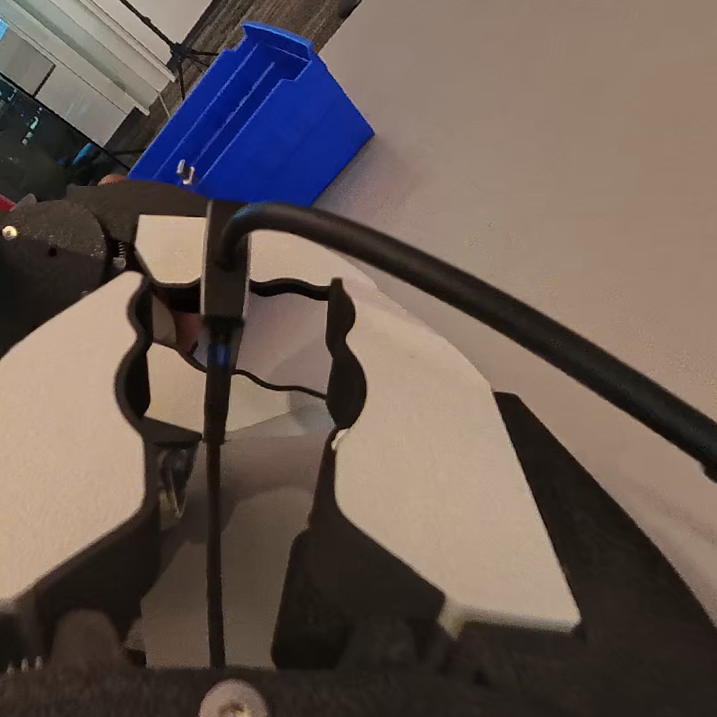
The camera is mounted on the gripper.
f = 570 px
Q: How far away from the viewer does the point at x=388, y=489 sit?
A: 79 mm
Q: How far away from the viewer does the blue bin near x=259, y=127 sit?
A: 452 mm
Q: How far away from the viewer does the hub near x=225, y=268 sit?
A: 126 mm
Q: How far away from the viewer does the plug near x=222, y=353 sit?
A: 141 mm
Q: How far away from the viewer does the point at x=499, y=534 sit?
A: 76 mm
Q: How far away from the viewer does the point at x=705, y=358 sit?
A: 274 mm
